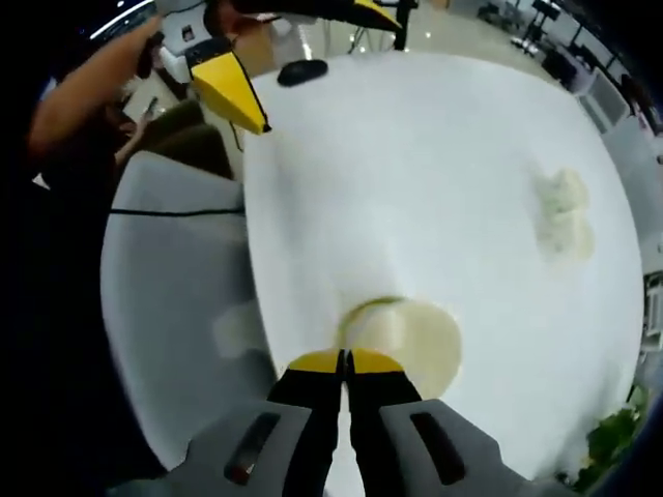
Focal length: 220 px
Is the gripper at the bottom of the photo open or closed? The gripper appears to be closed, with its tips together.
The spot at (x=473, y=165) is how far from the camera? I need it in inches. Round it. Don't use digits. Ten inches.
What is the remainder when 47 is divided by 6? Five
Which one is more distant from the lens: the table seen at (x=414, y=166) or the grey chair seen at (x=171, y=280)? The table.
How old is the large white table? The photo cannot show its age.
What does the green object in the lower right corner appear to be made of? Leaves, real or artificial
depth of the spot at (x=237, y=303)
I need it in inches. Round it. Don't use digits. Ten inches.
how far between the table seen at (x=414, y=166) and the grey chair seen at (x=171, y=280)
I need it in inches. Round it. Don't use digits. Thirteen inches.
